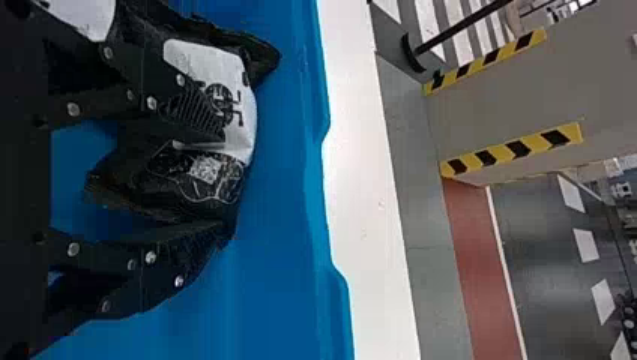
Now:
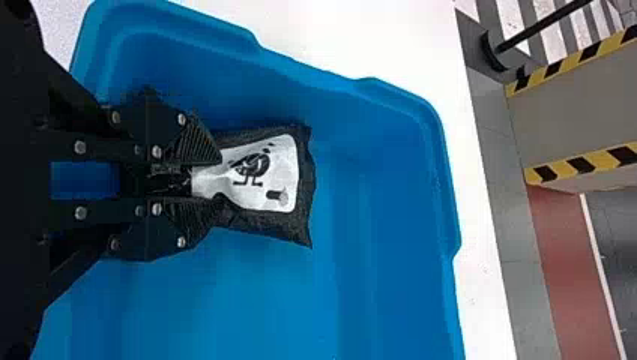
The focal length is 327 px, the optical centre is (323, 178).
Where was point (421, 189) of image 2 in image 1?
[287, 69]
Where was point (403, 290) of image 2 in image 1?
[262, 193]
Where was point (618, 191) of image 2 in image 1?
[514, 187]
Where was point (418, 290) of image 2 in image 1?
[278, 188]
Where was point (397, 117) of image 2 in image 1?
out of view
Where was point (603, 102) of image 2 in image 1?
[502, 102]
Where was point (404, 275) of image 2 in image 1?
[264, 175]
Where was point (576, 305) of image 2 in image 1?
[482, 287]
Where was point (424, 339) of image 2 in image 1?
[281, 247]
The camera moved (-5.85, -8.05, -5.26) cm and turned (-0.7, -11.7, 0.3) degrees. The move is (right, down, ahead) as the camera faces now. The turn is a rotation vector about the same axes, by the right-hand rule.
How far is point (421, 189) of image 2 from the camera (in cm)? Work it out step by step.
In image 1: (287, 69)
Lens distortion: small
Without the rotation = (287, 69) rotated by (0.7, 11.7, -0.3) degrees = (353, 65)
Parallax in y = 65 − 189 = -124 px
Pixels from centre = 65 − 178 = -113 px
Depth = (focal length × move down − pixels from centre × move ahead) ÷ parallax = (327 × (-8.05) − (-113) × (-5.26)) ÷ (-124) = (-2632.35 − 594.38) ÷ (-124) = -3226.73 ÷ (-124) = 26.0 cm
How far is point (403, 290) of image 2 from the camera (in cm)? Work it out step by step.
In image 1: (262, 193)
Lens distortion: small
Without the rotation = (262, 193) rotated by (0.7, 11.7, -0.3) degrees = (330, 189)
Parallax in y = 189 − 290 = -101 px
Pixels from centre = 189 − 178 = 11 px
Depth = (focal length × move down − pixels from centre × move ahead) ÷ parallax = (327 × (-8.05) − 11 × (-5.26)) ÷ (-101) = (-2632.35 − (-57.86)) ÷ (-101) = -2574.49 ÷ (-101) = 25.5 cm
